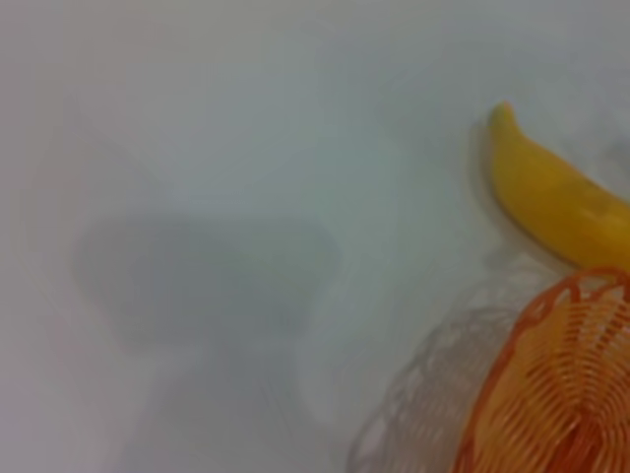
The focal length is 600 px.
The photo places pixel (615, 439) at a depth of 0.254 metres.
The distance from the camera to pixel (399, 197) is 0.301 metres.
From the viewpoint of this photo, pixel (580, 313) is 0.260 metres away.
In camera coordinates, pixel (318, 235) has a depth of 0.275 metres.
The direct distance between pixel (615, 439) and pixel (399, 197) works out to 0.142 metres.
A string stretched from pixel (318, 235) to pixel (570, 271) would measure 0.135 metres.
Measured point to point, pixel (580, 313) and pixel (464, 331) are 0.049 metres apart.
Pixel (252, 171) sits 0.282 metres from the camera.
